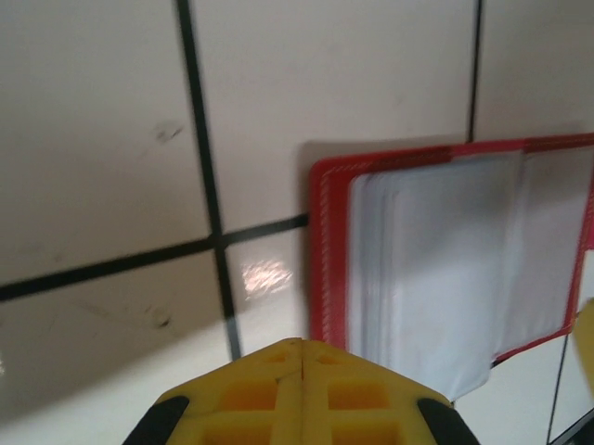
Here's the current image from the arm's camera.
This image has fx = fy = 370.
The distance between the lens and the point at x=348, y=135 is 110 mm.
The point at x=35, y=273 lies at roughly 81 mm from the camera.
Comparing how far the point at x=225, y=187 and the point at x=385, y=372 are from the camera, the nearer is the point at x=385, y=372.
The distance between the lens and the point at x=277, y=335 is 116 mm.
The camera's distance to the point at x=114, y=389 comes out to 95 mm.
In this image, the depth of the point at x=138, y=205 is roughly 87 mm.
